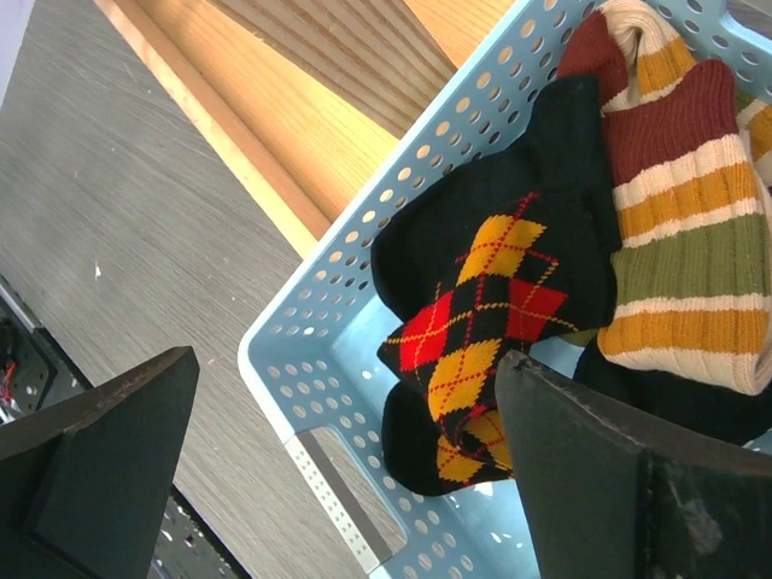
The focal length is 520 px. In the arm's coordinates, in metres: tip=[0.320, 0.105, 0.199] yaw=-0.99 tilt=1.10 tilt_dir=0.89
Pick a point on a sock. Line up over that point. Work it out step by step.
Sock: at (718, 413)
Spot straight below the gripper: (473, 362)
Gap right in the image ≈ 0.100 m
Gap up in the image ≈ -0.024 m
Image right, in the arm's axes = (cos(yaw), sin(yaw)) = (cos(-0.99), sin(-0.99)) = (0.549, -0.836)
Image up, in the arm's axes = (-sin(yaw), cos(yaw)) = (0.836, 0.549)
Move = gap right × image right + gap up × image up = 0.100 × (0.549, -0.836) + (-0.024) × (0.836, 0.549) = (0.035, -0.097) m
New position = tip + move = (0.320, 0.105) + (0.035, -0.097) = (0.355, 0.008) m
Distance to move = √(0.035² + (-0.097)²) = 0.103 m
Lined up already (within 0.02 m)? 0.103 ≥ 0.02, so no
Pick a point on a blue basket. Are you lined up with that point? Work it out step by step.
Blue basket: at (321, 382)
Spot straight below the gripper: (473, 362)
Gap right in the image ≈ -0.109 m
Gap up in the image ≈ -0.012 m
Image right, in the arm's axes = (cos(yaw), sin(yaw)) = (cos(-0.99), sin(-0.99)) = (0.549, -0.836)
Image up, in the arm's axes = (-sin(yaw), cos(yaw)) = (0.836, 0.549)
Move = gap right × image right + gap up × image up = -0.109 × (0.549, -0.836) + (-0.012) × (0.836, 0.549) = (-0.070, 0.085) m
New position = tip + move = (0.320, 0.105) + (-0.070, 0.085) = (0.250, 0.190) m
Distance to move = √((-0.070)² + 0.085²) = 0.110 m
Lined up (within 0.02 m)? 0.110 ≥ 0.02, so no
